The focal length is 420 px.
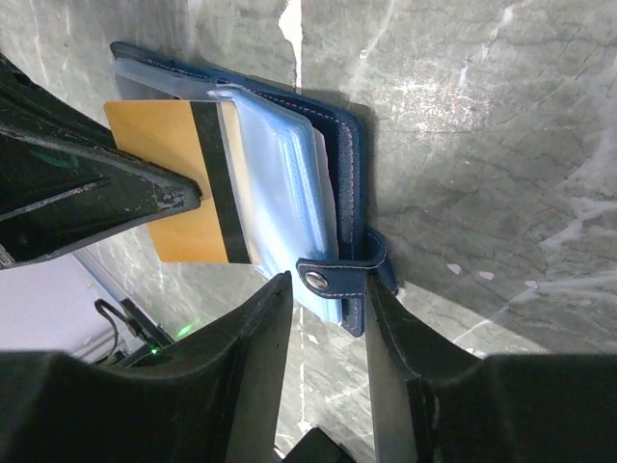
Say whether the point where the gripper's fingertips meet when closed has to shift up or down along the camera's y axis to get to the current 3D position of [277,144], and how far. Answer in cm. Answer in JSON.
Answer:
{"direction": "up", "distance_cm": 4.6}

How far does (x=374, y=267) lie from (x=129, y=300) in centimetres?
52.7

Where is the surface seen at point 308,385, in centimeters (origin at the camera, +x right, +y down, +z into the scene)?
(0.1, 10.0, 27.4)

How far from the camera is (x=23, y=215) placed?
183 millimetres

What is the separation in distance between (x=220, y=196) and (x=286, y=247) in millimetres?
39

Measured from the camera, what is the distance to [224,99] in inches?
6.05

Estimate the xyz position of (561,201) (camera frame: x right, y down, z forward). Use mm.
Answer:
(60, -7, 94)

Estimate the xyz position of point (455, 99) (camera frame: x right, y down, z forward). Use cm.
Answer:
(3.7, -3.3, 10.1)

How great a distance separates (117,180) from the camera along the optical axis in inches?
7.06

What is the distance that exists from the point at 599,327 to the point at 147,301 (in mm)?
493

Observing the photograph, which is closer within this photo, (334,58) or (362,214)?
(334,58)

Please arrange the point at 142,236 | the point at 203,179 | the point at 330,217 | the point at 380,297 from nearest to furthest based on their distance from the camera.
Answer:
the point at 380,297 < the point at 330,217 < the point at 203,179 < the point at 142,236

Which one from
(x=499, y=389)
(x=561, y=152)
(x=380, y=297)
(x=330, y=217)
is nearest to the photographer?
(x=499, y=389)

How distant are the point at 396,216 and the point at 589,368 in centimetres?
10.8

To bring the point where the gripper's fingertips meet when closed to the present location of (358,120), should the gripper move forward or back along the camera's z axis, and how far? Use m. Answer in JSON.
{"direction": "back", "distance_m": 0.023}

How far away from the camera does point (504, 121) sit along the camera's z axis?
0.095 m

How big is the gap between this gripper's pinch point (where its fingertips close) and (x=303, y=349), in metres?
0.115

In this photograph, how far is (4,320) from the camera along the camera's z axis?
0.701 m

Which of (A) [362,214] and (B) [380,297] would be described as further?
(A) [362,214]

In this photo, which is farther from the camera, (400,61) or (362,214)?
(362,214)

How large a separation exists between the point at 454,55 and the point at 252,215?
106 mm

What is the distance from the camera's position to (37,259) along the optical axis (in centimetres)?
18.9

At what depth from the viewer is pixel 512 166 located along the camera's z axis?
3.89 inches

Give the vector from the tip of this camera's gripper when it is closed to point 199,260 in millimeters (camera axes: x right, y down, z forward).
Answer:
(-59, -4, 58)

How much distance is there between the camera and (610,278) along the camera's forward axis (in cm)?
9.5

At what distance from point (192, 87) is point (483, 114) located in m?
0.114

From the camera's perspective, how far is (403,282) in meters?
0.152
